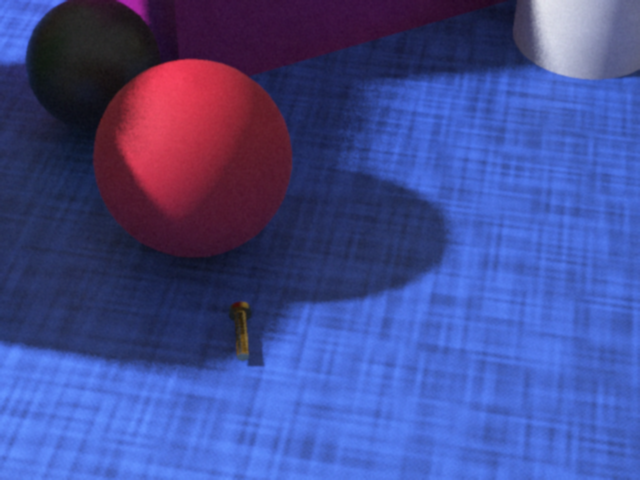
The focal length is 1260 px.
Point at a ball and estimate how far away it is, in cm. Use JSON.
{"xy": [192, 158], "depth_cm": 39.4}
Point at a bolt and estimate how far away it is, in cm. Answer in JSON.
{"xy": [240, 319], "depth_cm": 41.2}
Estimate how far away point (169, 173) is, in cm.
39.5
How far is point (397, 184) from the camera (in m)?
0.47
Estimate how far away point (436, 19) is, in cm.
54.7
